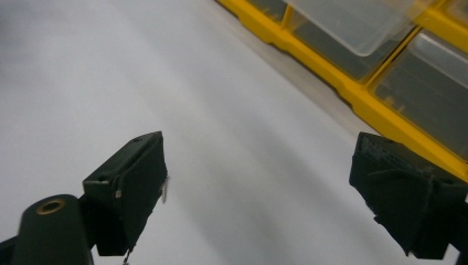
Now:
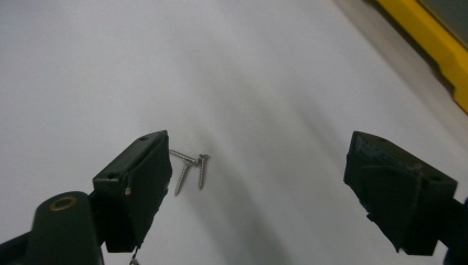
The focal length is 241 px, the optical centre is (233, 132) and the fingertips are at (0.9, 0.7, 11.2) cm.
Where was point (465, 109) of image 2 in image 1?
[363, 118]
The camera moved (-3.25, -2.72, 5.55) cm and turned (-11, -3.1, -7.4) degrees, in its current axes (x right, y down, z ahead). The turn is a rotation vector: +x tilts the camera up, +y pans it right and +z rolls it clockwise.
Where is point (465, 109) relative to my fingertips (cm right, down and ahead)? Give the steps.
In image 1: (363, 118)
Lens distortion: small
With the camera's turn undone = (363, 118) rotated by (11, 3.1, 7.4) degrees = (388, 88)
Disparity in x = 388 - 465 = -77 px
Pixels from centre = 388 - 233 = 155 px
Depth = (focal length * move right - pixels from centre * move ahead) / disparity = (241 * (-3.25) - 155 * 5.55) / (-77) = (-783.25 - 860.25) / (-77) = -1643.5 / (-77) = 21.3 cm
Right of the camera ~ 20.7 cm
Down from the camera ~ -2.0 cm
From the fingertips = (right, down, depth) - fingertips = (20.7, -2.0, 21.3) - (0.9, 0.7, 11.2) = (19.8, -2.7, 10.1) cm
If I closed now, would that point be between the fingertips? no
